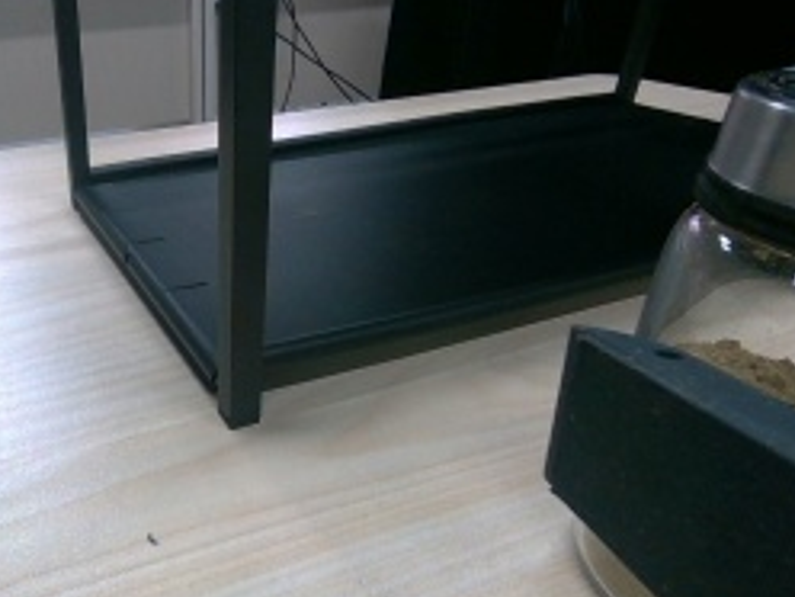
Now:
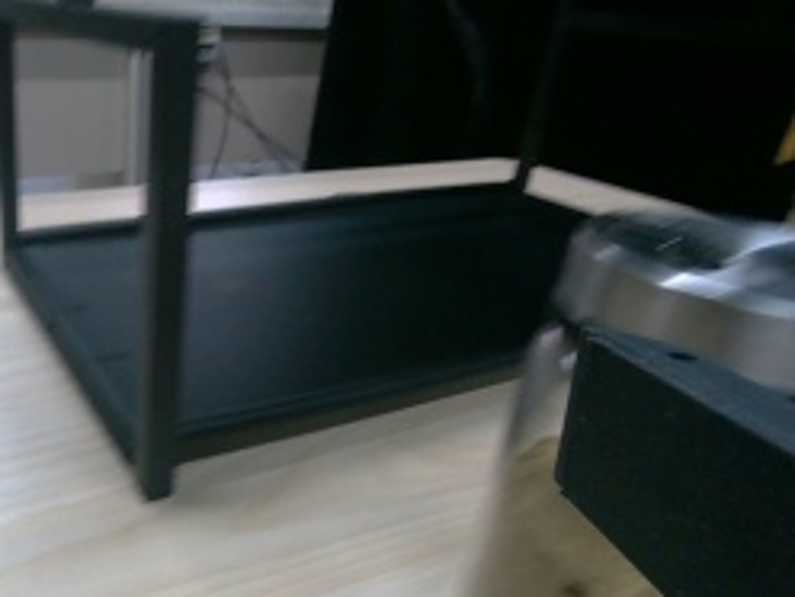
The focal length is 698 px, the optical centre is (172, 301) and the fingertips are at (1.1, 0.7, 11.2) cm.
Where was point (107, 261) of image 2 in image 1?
[181, 193]
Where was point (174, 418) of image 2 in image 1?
[258, 345]
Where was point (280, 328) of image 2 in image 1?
[363, 255]
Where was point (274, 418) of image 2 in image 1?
[360, 344]
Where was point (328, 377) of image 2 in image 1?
[424, 297]
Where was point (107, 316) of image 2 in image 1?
[182, 247]
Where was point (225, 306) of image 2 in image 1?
[308, 232]
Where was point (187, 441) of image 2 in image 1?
[272, 365]
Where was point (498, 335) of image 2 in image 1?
[609, 250]
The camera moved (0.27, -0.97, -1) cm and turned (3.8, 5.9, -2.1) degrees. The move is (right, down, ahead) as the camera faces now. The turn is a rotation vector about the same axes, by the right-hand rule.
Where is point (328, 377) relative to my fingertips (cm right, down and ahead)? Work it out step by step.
Same point in image 1: (424, 297)
Lens distortion: small
With the camera's turn undone = (424, 297) rotated by (-3.8, -5.9, 2.1) degrees = (345, 350)
Disparity in y = 350 - 377 = -27 px
Pixels from centre = 350 - 301 = 49 px
Depth = (focal length × move down - pixels from centre × move ahead) / disparity = (698 × (-0.97) - 49 × (-1)) / (-27) = (-677.06 - (-49)) / (-27) = -628.06 / (-27) = 23.3 cm
Right of the camera = (x - centre x) × depth / focal length = (328 - 172) × 23.3 / 698 = 5.2 cm
Down from the camera = (y - centre y) × depth / focal length = (377 - 301) × 23.3 / 698 = 2.5 cm
Offset = (right, down, depth) - fingertips = (5.2, 2.5, 23.3) - (1.1, 0.7, 11.2) = (4.1, 1.8, 12.1) cm
Would closing now pinch that exact spot? no
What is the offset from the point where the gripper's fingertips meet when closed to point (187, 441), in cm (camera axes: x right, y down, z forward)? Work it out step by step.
Same point in image 1: (272, 365)
Lens distortion: small
With the camera's turn undone = (272, 365) rotated by (-3.8, -5.9, 2.1) degrees = (197, 414)
Disparity in y = 414 - 441 = -27 px
Pixels from centre = 414 - 301 = 113 px
Depth = (focal length × move down - pixels from centre × move ahead) / disparity = (698 × (-0.97) - 113 × (-1)) / (-27) = (-677.06 - (-113)) / (-27) = -564.06 / (-27) = 20.9 cm
Right of the camera = (x - centre x) × depth / focal length = (187 - 172) × 20.9 / 698 = 0.4 cm
Down from the camera = (y - centre y) × depth / focal length = (441 - 301) × 20.9 / 698 = 4.2 cm
Offset = (right, down, depth) - fingertips = (0.4, 4.2, 20.9) - (1.1, 0.7, 11.2) = (-0.7, 3.5, 9.7) cm
Would closing now pinch that exact spot? no
